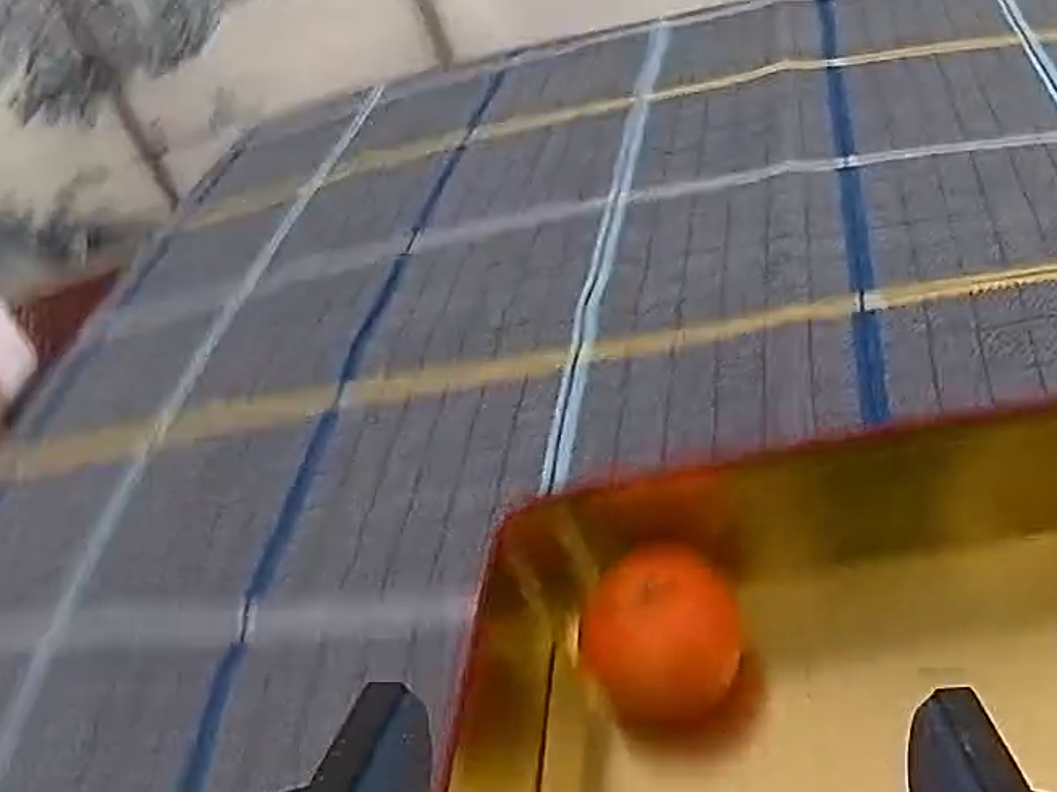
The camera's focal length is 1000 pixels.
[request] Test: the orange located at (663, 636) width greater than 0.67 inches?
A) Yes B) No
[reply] A) Yes
